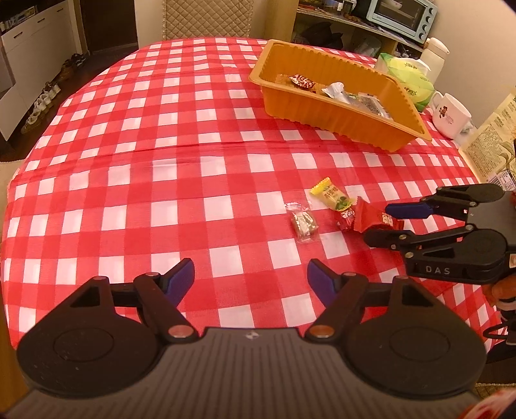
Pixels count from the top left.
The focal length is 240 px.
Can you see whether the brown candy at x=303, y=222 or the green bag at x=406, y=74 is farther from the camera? The green bag.
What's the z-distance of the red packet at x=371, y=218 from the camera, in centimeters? 22.8 cm.
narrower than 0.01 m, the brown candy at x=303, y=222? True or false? False.
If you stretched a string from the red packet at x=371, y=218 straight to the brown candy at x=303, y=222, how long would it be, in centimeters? 7.4 cm.
